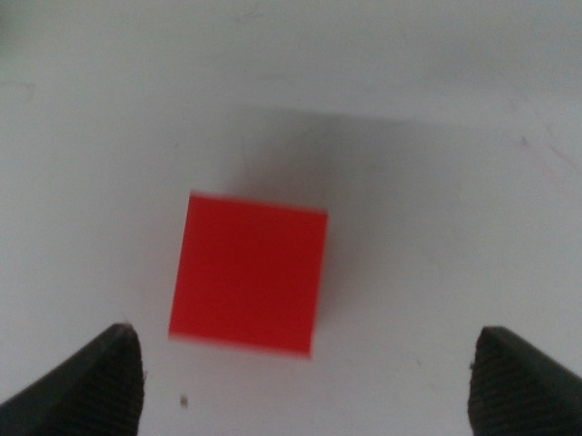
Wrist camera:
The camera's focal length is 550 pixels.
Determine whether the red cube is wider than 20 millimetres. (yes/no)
yes
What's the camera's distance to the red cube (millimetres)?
approximately 189 millimetres
